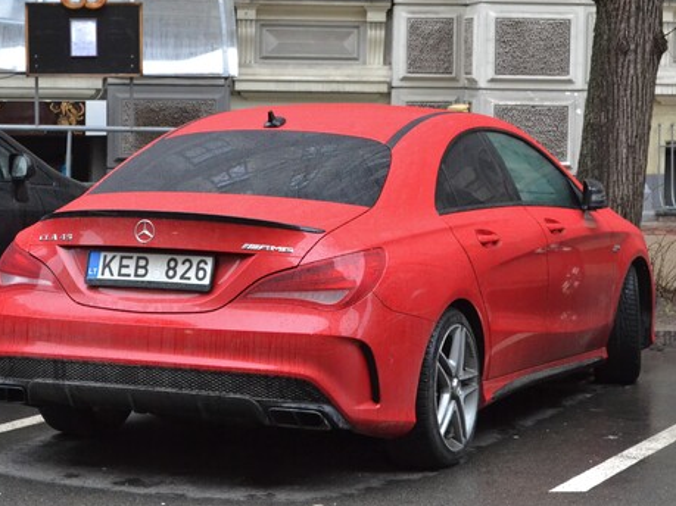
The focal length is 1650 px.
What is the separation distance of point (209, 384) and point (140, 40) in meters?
8.79

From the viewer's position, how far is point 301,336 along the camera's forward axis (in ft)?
18.1

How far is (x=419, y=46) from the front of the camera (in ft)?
54.0

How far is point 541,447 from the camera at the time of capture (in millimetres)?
6697

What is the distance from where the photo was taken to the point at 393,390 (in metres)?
5.74

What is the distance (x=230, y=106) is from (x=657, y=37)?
6.27 metres

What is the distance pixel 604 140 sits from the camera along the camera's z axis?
435 inches

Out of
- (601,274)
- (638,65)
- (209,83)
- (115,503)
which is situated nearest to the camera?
(115,503)

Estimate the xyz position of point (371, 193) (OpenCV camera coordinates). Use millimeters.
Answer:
(125, -221, 6106)

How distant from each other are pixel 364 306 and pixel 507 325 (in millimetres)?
1243

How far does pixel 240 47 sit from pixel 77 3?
106 inches

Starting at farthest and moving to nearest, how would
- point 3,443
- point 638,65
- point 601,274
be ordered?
point 638,65, point 601,274, point 3,443

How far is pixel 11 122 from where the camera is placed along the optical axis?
1613 centimetres

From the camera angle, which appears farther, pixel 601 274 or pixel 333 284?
pixel 601 274

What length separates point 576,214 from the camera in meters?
7.81

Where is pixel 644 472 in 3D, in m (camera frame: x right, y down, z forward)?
(1.15, 0.83, 6.21)

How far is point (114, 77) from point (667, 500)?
361 inches

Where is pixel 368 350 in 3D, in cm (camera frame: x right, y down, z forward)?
(11, 33, 564)

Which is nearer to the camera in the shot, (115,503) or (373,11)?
(115,503)

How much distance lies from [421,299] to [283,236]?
0.58 m

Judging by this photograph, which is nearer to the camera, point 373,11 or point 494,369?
point 494,369

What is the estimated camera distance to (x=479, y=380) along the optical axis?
6448 millimetres

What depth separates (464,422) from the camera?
6.31 metres
